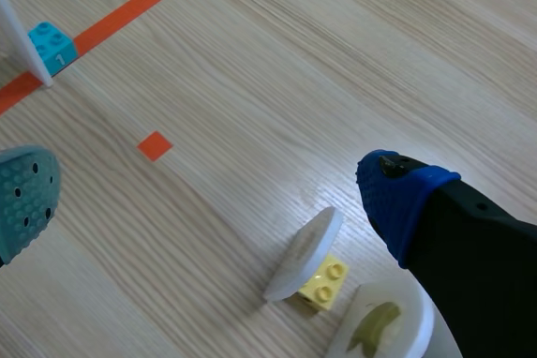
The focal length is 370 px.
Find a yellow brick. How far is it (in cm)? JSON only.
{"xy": [321, 289], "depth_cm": 22.7}
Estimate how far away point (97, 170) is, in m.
0.270
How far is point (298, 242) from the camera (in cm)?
23.0
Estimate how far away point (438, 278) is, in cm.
8.6
